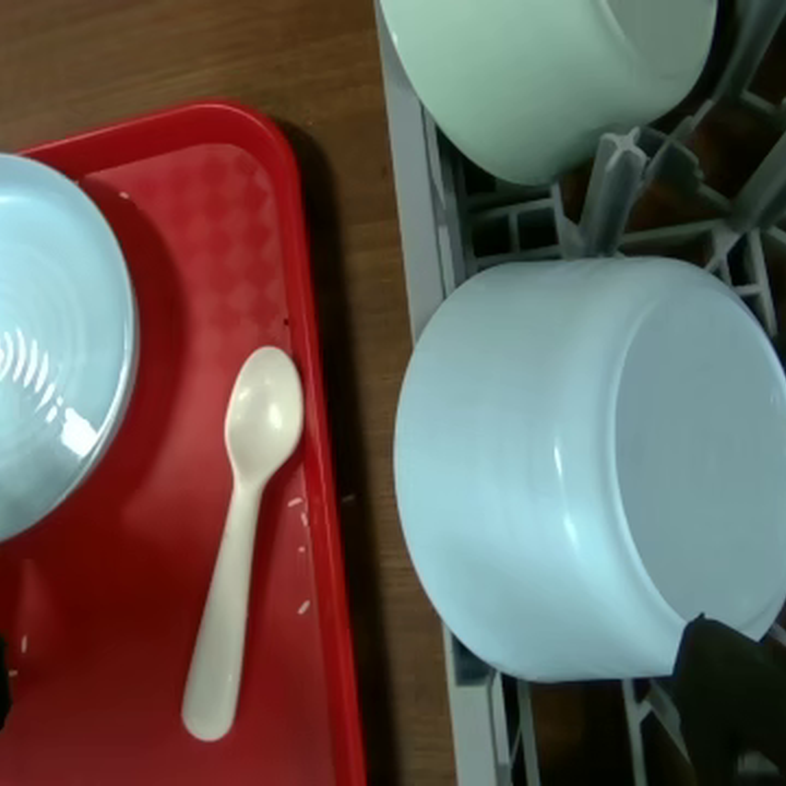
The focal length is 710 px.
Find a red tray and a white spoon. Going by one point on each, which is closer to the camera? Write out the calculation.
Red tray: pixel (186, 173), depth ≈ 32.8 cm
White spoon: pixel (265, 400), depth ≈ 29.0 cm
Depths: 29.0 < 32.8
Answer: white spoon
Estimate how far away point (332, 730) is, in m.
0.269
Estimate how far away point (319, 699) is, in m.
0.276
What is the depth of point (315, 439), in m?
0.279
